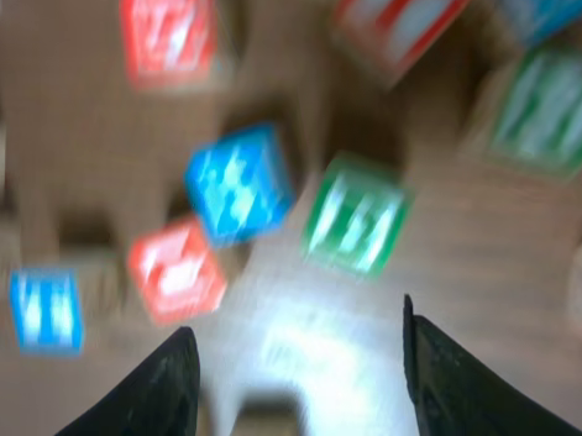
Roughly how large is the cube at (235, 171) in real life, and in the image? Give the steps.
Physical size ≈ 3.5 cm
Opposite edges: (224, 137), (256, 235)
Size in pixels = sqrt((256 - 224)^2 + (235 - 137)^2) = 103 px
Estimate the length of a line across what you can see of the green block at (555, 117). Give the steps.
Physical size ≈ 3.4 cm
Opposite edges: (538, 168), (578, 53)
Size in pixels = sqrt((578 - 538)^2 + (168 - 53)^2) = 122 px
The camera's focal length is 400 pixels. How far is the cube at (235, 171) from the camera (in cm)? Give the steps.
Distance = focal length * physical size / size in pixels = 400 * 3.5 / 103 = 13.6 cm
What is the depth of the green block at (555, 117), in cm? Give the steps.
Distance = focal length * physical size / size in pixels = 400 * 3.4 / 122 = 11.1 cm
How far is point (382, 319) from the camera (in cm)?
17.0
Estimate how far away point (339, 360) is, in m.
0.18
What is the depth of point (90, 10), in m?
0.16
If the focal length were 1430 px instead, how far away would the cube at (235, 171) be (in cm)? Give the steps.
Distance = focal length * physical size / size in pixels = 1430 * 3.5 / 103 = 48.6 cm
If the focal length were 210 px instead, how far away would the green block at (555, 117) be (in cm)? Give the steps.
Distance = focal length * physical size / size in pixels = 210 * 3.4 / 122 = 5.9 cm
